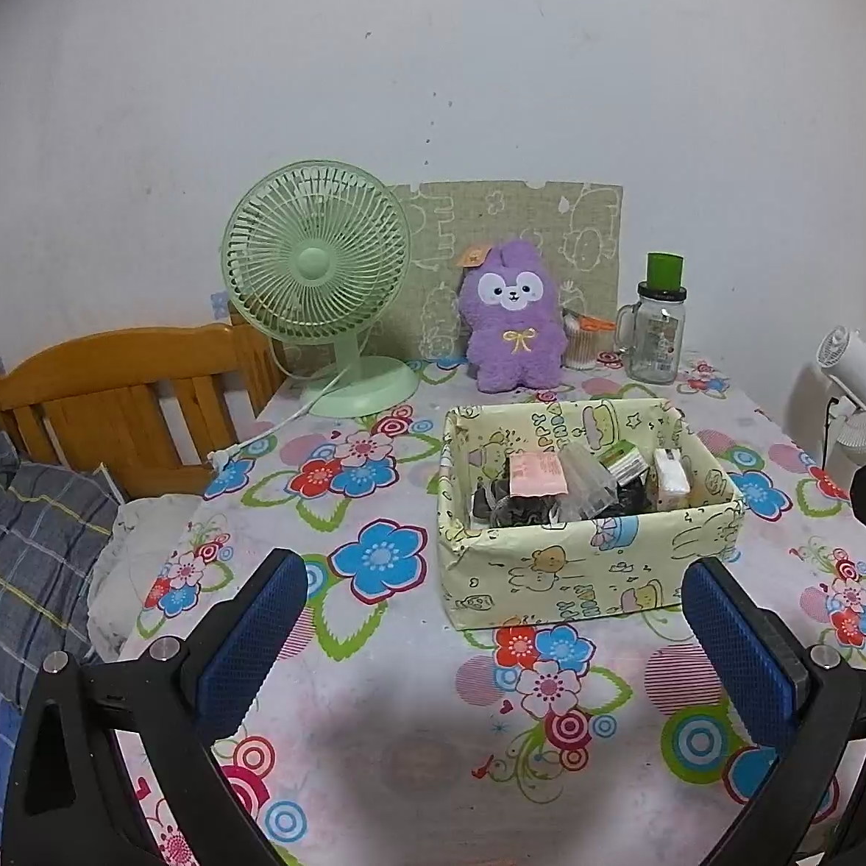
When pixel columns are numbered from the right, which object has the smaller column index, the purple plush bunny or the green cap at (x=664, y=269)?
the green cap
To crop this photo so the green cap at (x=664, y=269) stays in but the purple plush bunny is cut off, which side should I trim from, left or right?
left
